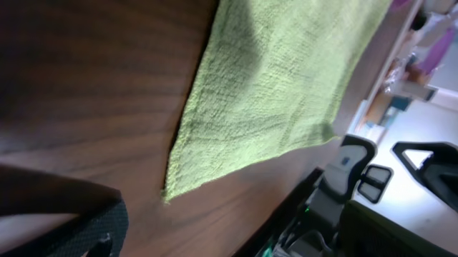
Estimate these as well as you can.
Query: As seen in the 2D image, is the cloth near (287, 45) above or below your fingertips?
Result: In the 2D image, the cloth near (287, 45) is above the fingertips.
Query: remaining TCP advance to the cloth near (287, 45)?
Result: Roughly 9.2 cm ahead of the tips.
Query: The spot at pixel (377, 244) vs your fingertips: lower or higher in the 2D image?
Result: The spot at pixel (377, 244) is lower in the 2D image.
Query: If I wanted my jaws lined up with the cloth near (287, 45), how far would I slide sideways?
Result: Close to 3.8 cm to the right.
